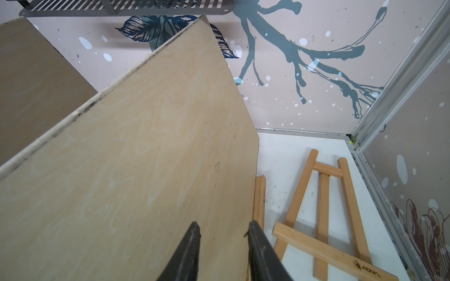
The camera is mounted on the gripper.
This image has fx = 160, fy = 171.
If the gripper moves 10 cm in the direction it points, is it still short of the smooth upright plywood board @ (x=146, y=146), or not?
Answer: No.
Give the lateral move that would center the gripper on the smooth upright plywood board @ (x=146, y=146). (in cm) Tell me briefly.
Answer: Around 6.6 cm to the left.
Need the vertical delta between the gripper's pointing axis and the smooth upright plywood board @ (x=146, y=146) in gripper coordinates. (in cm) Answer in a sentence.
Answer: You need 2.4 cm up.
